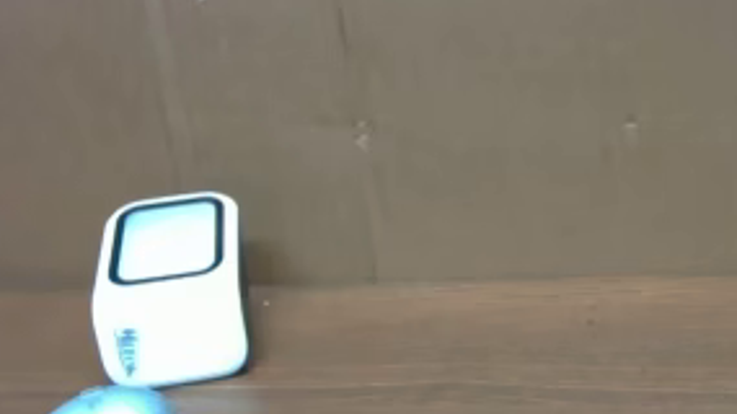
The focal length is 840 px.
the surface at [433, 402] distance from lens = 48.0 cm
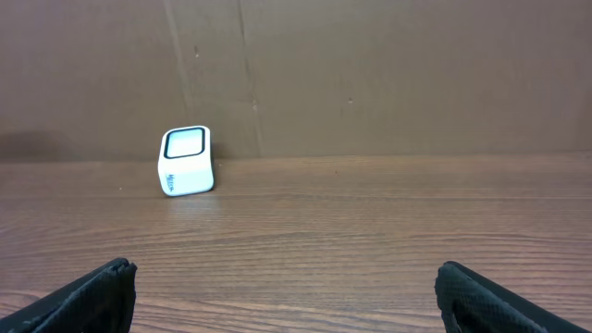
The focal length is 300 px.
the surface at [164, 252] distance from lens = 39.4 cm
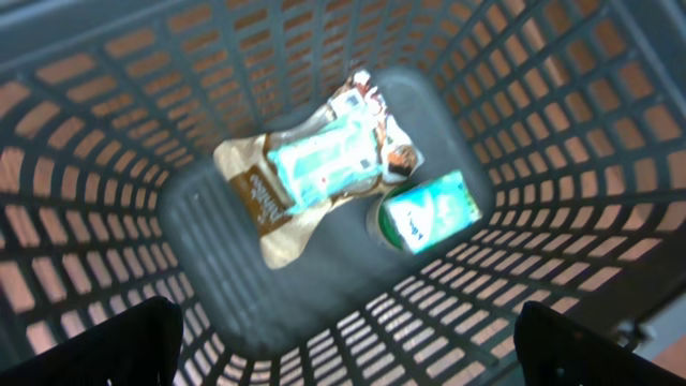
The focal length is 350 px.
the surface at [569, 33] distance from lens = 26.3 cm
